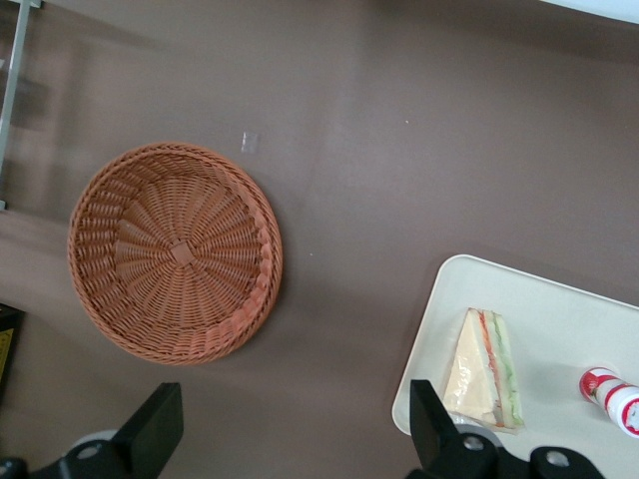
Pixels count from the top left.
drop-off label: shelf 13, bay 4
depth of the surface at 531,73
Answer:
505 mm
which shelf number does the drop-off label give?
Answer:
shelf 13
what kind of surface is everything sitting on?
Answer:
a plain greyish-brown surface
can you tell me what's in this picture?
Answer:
a robot's view from above of an empty round wicker basket on the left and a pale tray on the right holding a triangular sandwich and a small red-and-white container, with dark gripper fingers at the bottom.
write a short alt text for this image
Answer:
a wicker basket beside a pale tray with a sandwich on it, seen from above a gripper.
